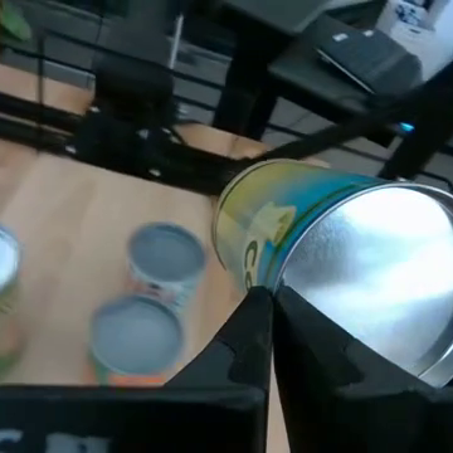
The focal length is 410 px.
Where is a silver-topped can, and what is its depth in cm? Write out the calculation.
Position in the image: (166, 251)
Opposite edges: (129, 247), (199, 278)
Size in the image = sqrt((199 - 129)^2 + (278 - 247)^2) = 77 px
Physical size ≈ 6.2 cm
Distance = focal length * physical size / size in the image = 410 * 6.2 / 77 = 33.0 cm
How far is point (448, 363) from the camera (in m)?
0.135
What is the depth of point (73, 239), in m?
0.382
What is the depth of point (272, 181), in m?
0.148
